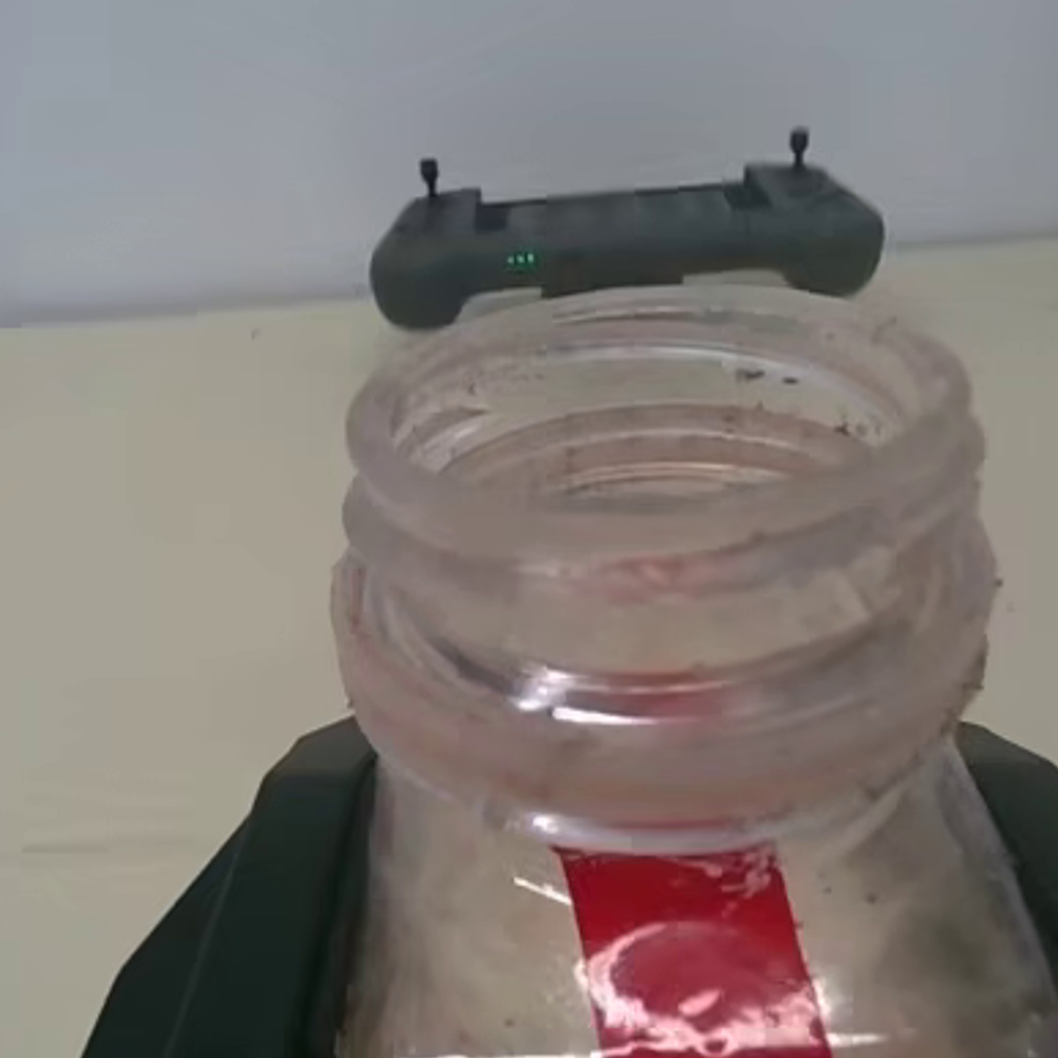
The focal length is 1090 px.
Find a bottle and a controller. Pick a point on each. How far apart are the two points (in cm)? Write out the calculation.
Bottle: pixel (769, 941), depth ≈ 6.4 cm
Controller: pixel (794, 222), depth ≈ 44.7 cm
Gap in the image plane ≈ 21.2 cm
Depth gap = 44.7 - 6.4 = 38.3 cm
Total distance = √(gap in the image plane² + depth gap²) = √(21.2² + 38.3²) = 43.8 cm
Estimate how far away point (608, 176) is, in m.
0.550
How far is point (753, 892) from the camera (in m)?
0.065
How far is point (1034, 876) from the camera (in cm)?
6.8
